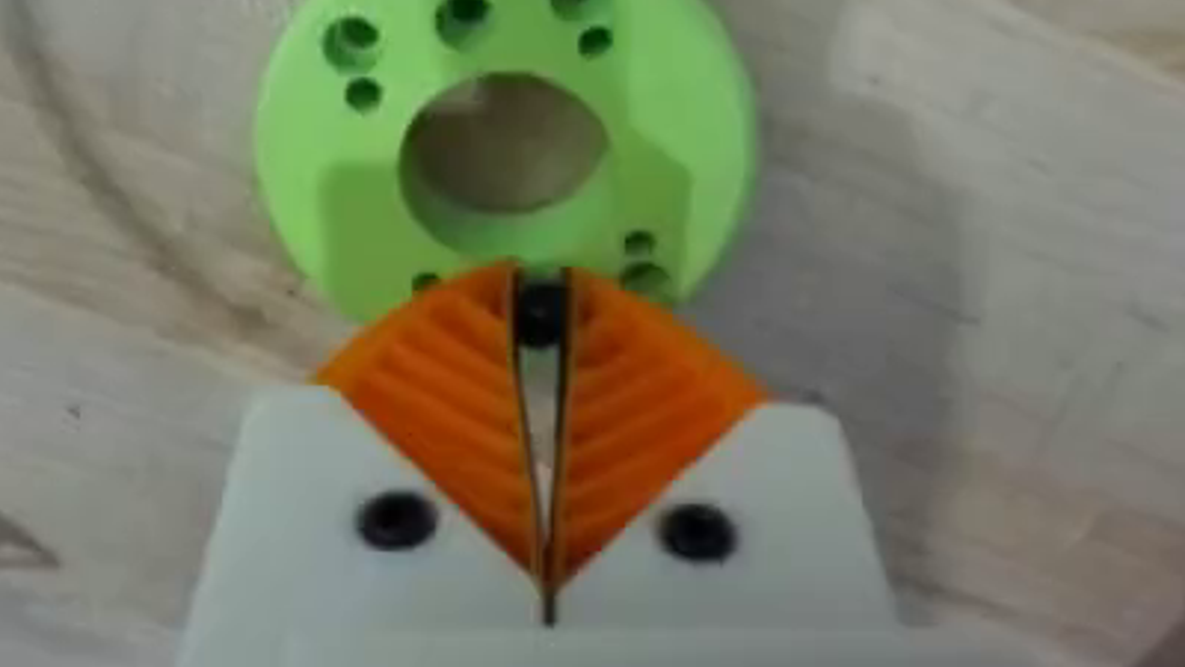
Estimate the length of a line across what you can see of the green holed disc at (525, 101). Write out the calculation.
Actual size: about 8.4 cm
Edges: (256, 120), (750, 87)
Apparent size = sqrt((750 - 256)^2 + (120 - 87)^2) = 495 px
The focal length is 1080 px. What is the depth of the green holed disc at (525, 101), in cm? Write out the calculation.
Depth = focal length * actual size / apparent size = 1080 * 8.4 / 495 = 18.3 cm
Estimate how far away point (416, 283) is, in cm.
21.0
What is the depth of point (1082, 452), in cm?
24.7
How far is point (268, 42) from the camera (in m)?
0.20
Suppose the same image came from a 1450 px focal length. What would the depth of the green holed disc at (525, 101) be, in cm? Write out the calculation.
Depth = focal length * actual size / apparent size = 1450 * 8.4 / 495 = 24.6 cm
